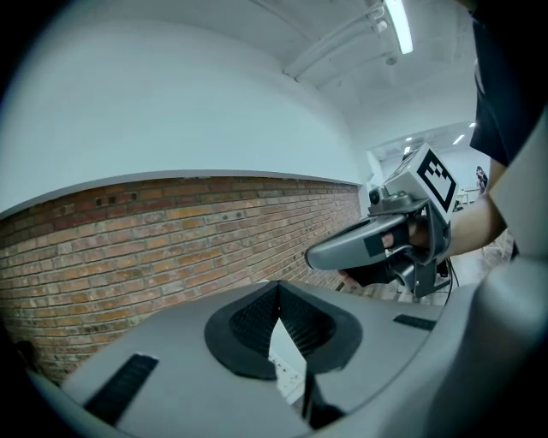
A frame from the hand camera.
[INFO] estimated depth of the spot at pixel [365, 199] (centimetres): 222
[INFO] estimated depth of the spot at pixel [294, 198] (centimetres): 109
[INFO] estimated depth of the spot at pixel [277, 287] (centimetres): 10
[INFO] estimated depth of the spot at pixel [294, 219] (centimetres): 107
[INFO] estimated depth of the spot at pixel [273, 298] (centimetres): 9
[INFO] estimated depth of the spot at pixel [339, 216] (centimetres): 162
